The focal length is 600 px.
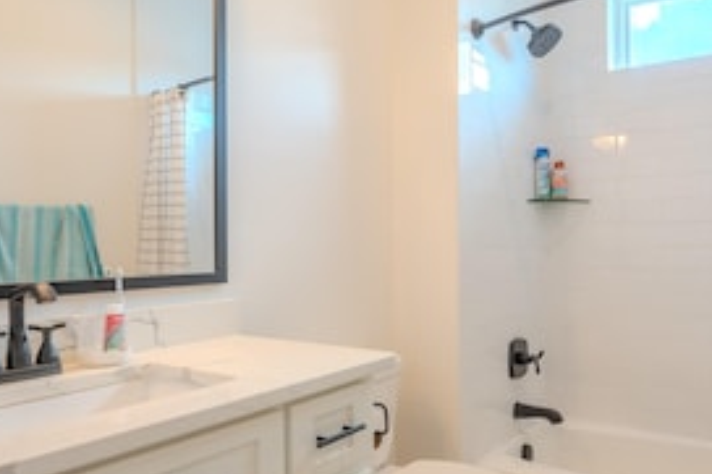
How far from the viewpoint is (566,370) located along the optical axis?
103 inches

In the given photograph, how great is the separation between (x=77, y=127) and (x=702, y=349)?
2299mm

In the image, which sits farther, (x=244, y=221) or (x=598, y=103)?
(x=598, y=103)

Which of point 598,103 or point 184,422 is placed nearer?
point 184,422

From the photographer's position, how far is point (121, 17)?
1486mm

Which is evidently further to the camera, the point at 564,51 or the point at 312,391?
the point at 564,51

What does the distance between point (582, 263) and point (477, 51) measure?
3.44 feet

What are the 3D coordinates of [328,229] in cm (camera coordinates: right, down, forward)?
(-7, -2, 198)

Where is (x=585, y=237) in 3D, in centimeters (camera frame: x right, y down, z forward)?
(104, 0, 256)

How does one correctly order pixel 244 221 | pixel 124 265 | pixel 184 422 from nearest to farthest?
pixel 184 422
pixel 124 265
pixel 244 221

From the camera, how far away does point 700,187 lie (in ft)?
7.45

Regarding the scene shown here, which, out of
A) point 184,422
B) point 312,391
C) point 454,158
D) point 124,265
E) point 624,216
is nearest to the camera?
point 184,422

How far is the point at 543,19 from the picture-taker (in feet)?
8.62

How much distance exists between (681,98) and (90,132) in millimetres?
2151

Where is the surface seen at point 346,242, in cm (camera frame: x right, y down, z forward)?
(-1, 2, 204)

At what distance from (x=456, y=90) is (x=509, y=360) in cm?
109

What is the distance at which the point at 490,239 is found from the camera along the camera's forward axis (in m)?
2.26

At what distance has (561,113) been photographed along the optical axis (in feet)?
8.69

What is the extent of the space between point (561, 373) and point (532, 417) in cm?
32

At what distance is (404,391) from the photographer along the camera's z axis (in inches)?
85.5

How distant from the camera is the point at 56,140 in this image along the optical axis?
4.49 feet

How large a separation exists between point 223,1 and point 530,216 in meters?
1.52

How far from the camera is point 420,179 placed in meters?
2.17
